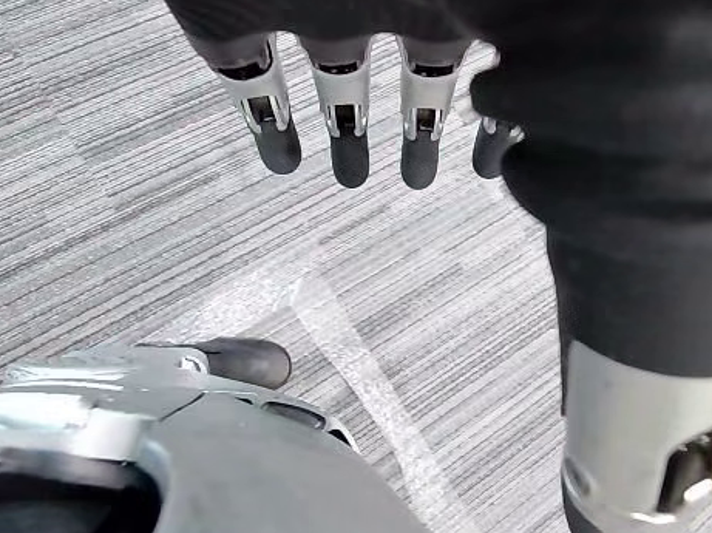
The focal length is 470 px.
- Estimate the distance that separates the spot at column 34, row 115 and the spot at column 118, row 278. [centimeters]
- Roughly 21.6 cm.
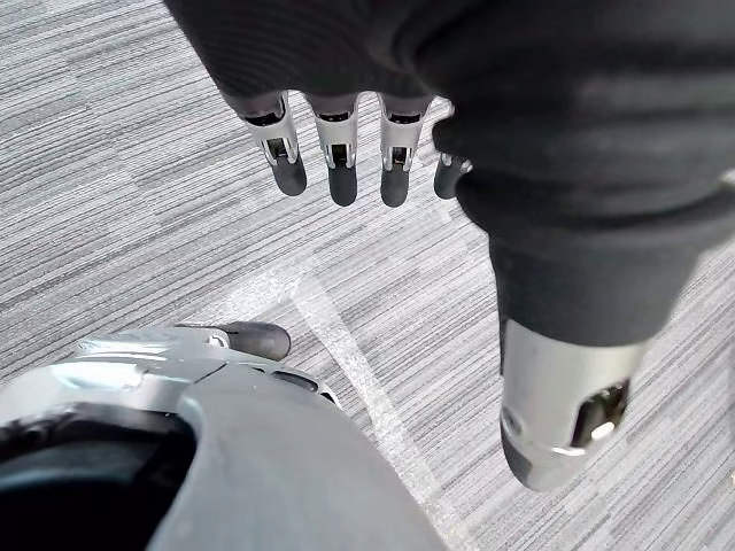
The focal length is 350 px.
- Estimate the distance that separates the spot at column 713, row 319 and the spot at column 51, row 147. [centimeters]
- Roughly 135.4 cm.
